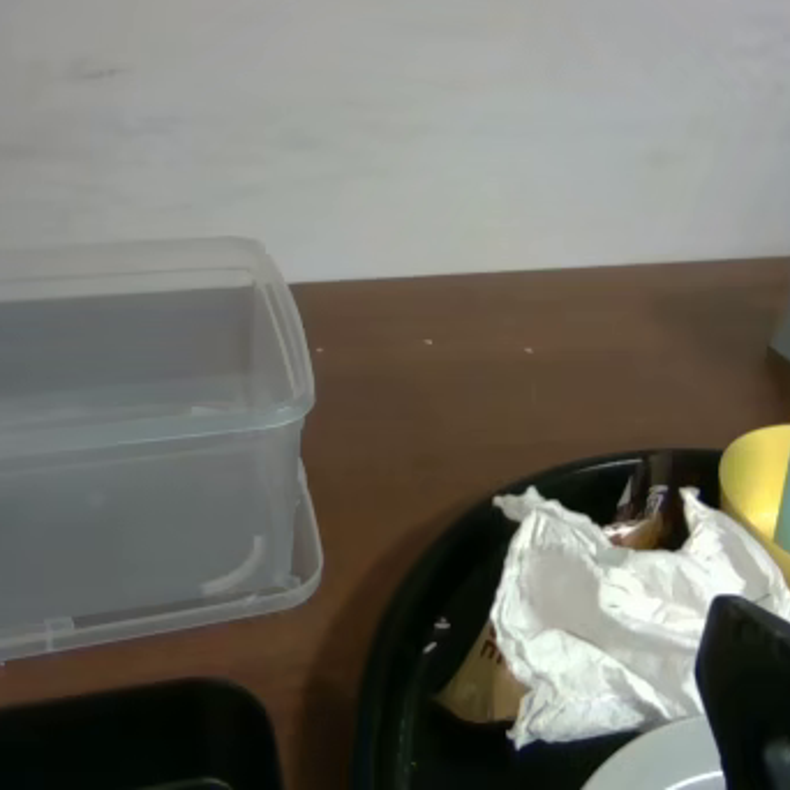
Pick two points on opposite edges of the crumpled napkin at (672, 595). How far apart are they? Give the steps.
Physical size ≈ 11.0 cm
Endpoints: (493, 625), (780, 578)
Size in pixels = √((780 − 493)² + (625 − 578)²) = 291 px
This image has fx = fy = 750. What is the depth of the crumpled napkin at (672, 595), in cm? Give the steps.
Distance = focal length × physical size ÷ size in pixels = 750 × 11.0 ÷ 291 = 28.4 cm
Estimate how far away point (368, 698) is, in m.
0.268
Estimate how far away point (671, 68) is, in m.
0.609
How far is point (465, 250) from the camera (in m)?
0.656
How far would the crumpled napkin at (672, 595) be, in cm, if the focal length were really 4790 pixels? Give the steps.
Distance = focal length × physical size ÷ size in pixels = 4790 × 11.0 ÷ 291 = 181.1 cm
